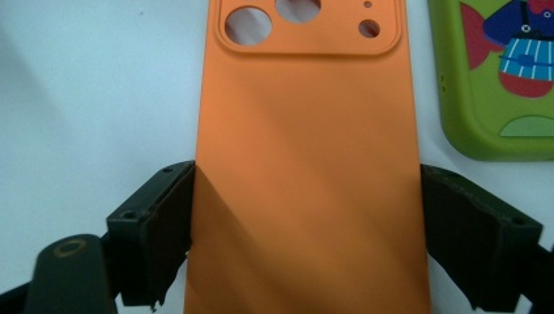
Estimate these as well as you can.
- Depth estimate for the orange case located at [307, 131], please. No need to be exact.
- approx. 86 mm
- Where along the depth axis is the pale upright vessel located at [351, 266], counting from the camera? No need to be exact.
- I can't see the pale upright vessel here.
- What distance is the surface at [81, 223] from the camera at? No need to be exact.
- approx. 103 mm
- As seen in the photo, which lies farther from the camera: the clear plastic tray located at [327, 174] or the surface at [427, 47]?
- I can't tell, because I don't see any clear plastic tray.
